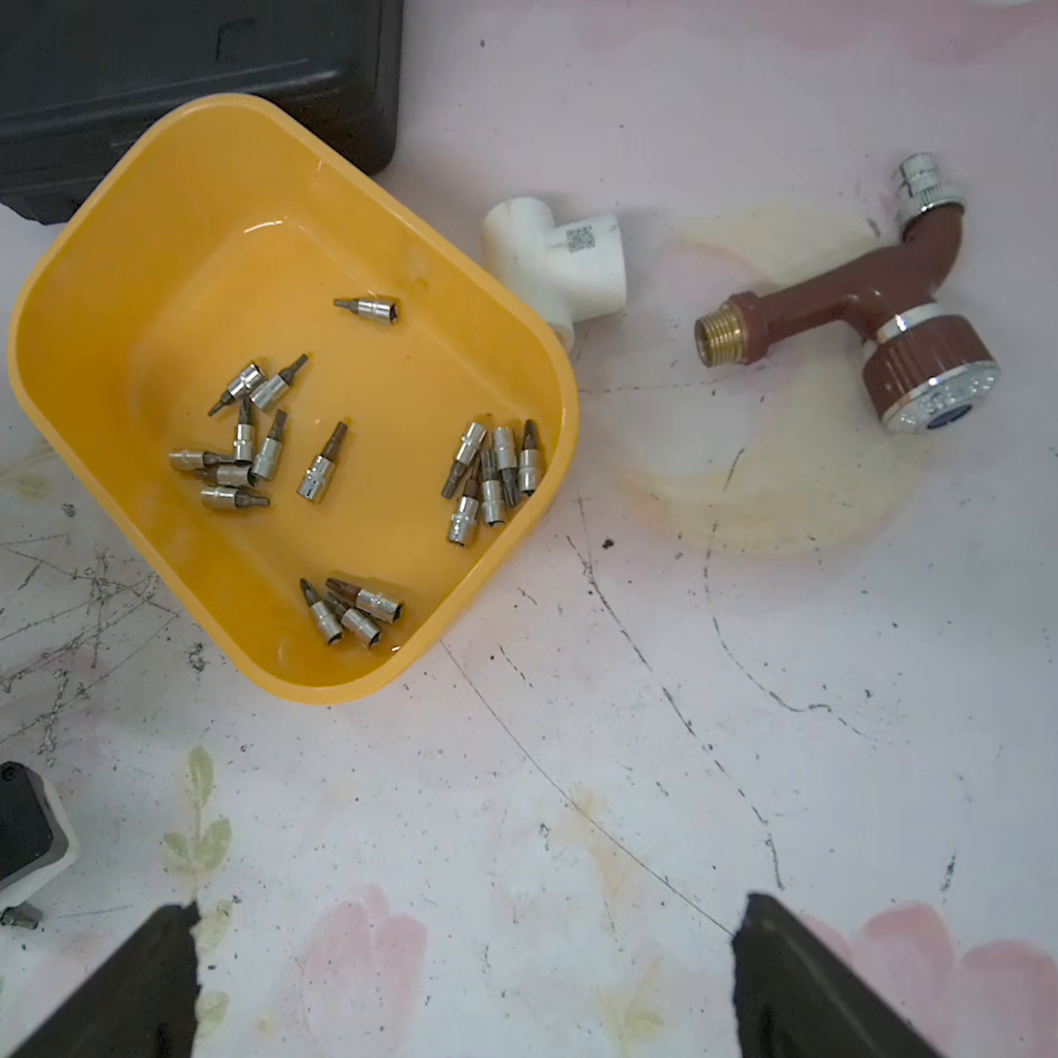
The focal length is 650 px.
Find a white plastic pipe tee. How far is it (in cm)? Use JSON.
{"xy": [544, 270], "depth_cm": 27.1}
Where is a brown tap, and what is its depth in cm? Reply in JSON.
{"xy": [874, 302], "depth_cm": 25.2}
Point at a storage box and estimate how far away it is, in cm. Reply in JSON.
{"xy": [163, 249], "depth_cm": 32.2}
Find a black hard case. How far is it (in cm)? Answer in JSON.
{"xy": [163, 68], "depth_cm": 29.6}
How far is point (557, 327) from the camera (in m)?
0.275
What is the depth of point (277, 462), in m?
0.316
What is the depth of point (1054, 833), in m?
0.232
